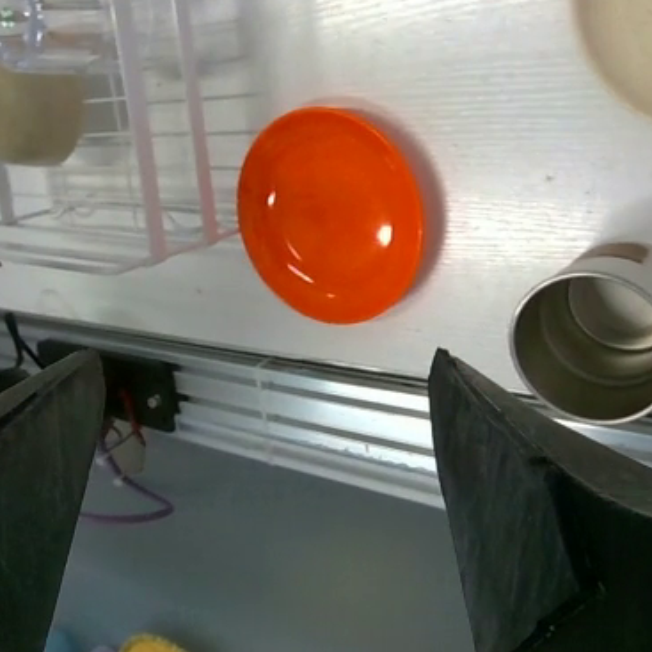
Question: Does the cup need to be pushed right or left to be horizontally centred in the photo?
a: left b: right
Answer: a

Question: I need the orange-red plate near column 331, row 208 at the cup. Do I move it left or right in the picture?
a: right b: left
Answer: a

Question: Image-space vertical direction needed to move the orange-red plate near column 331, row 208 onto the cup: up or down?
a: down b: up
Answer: a

